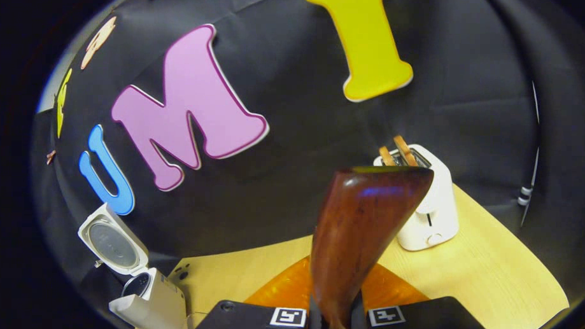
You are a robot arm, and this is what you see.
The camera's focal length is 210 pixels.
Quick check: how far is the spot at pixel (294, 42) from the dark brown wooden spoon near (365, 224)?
359 mm
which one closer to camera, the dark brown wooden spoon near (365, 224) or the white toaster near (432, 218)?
the dark brown wooden spoon
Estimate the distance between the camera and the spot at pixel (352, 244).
56 mm
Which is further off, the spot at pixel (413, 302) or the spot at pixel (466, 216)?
the spot at pixel (466, 216)
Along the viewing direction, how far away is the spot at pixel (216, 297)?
434 mm
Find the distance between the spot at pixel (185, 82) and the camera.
329 mm
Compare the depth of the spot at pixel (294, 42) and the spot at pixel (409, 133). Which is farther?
the spot at pixel (409, 133)
